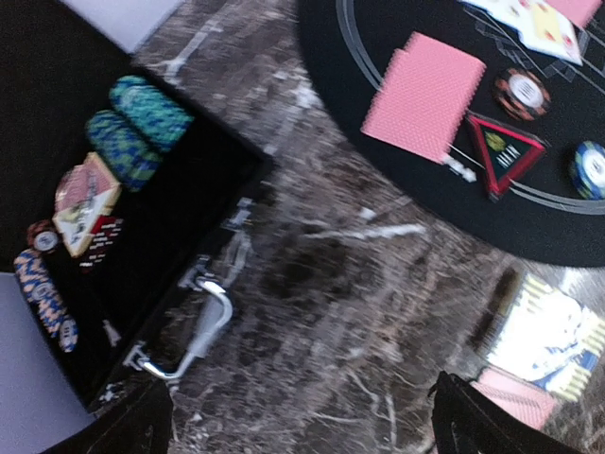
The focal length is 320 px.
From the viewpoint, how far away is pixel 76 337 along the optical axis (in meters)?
0.261

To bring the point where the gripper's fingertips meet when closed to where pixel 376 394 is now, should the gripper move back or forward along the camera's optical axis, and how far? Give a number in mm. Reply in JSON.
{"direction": "forward", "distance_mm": 114}

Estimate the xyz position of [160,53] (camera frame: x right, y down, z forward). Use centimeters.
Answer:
(-15.6, -20.3, 31.8)

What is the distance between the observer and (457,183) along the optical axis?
21.1cm

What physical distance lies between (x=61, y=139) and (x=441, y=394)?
1.258 feet

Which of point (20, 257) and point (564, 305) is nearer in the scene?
point (564, 305)

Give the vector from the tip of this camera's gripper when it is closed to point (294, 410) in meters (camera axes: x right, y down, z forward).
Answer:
(-0.002, 0.085, 0.128)

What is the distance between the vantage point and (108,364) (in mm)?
234

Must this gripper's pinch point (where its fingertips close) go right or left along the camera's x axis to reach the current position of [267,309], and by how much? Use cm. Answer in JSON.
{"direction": "left", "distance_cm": 2.3}

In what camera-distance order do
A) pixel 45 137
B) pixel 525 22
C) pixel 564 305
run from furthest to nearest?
pixel 45 137, pixel 525 22, pixel 564 305

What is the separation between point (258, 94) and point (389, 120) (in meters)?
0.117

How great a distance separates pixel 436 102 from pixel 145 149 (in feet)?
0.795

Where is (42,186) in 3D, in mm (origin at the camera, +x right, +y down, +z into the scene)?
(-284, -47, 287)

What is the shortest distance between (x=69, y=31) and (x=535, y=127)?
42.6cm

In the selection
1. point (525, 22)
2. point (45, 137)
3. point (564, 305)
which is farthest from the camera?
point (45, 137)

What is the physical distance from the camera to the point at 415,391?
0.656 ft

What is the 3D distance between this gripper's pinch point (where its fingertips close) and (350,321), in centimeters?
13.4

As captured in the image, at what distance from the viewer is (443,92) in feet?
0.730

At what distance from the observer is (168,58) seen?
0.311m

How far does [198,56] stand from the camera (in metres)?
0.299

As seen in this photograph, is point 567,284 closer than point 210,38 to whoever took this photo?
Yes

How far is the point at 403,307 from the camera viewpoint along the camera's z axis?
21.2cm

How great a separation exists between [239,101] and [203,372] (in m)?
0.236

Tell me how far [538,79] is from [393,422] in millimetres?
298

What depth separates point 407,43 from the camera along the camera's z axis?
237mm

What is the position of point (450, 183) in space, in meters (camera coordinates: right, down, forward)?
(0.112, -0.032, 0.213)

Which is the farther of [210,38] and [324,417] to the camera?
[210,38]
